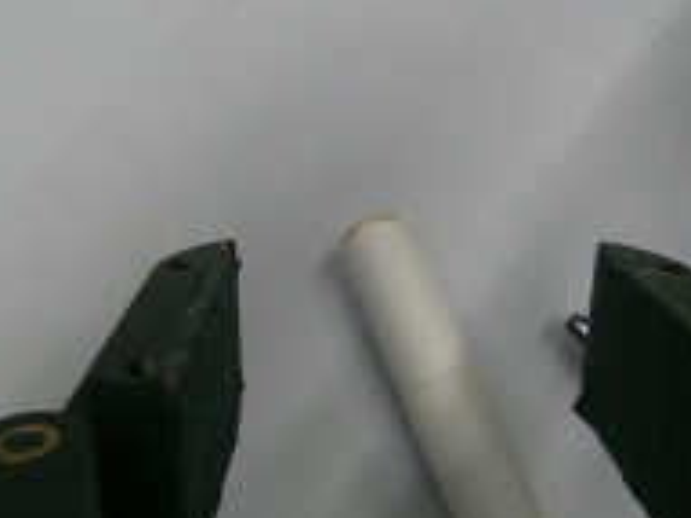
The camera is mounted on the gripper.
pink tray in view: NO.
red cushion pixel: Can't see any red cushion.
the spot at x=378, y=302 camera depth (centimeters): 12.8
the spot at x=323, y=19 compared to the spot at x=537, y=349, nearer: spot at x=537, y=349
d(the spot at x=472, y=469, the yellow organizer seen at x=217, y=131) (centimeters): Not visible.
